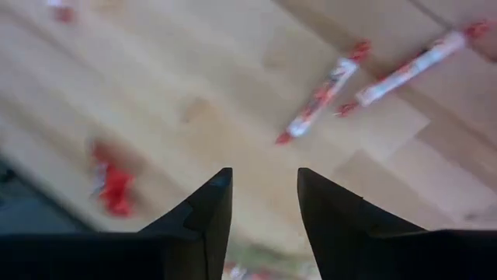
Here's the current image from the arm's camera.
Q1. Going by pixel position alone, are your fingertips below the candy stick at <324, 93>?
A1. yes

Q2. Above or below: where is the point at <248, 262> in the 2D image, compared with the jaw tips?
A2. below

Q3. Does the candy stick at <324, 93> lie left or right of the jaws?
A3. right

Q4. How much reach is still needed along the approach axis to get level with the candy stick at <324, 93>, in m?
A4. 0.082

